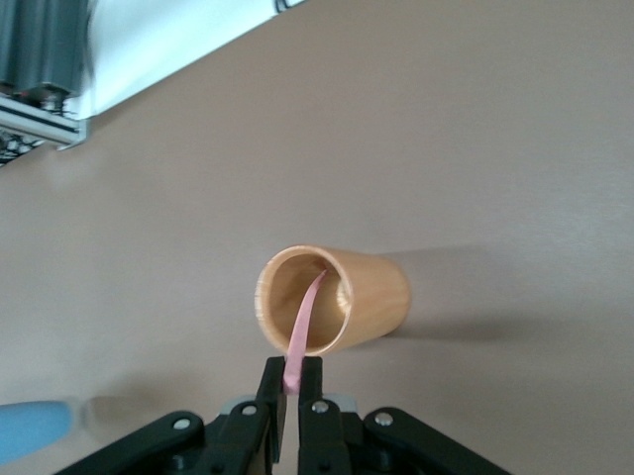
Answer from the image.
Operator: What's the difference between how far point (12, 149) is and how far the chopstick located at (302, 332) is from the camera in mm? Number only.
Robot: 586
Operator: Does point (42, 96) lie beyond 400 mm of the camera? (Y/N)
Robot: Y
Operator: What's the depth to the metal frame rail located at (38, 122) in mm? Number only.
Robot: 627
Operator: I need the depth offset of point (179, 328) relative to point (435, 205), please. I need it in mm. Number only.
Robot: 157
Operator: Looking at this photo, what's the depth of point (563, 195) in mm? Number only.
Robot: 308
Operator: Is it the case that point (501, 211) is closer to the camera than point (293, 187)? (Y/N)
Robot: Y
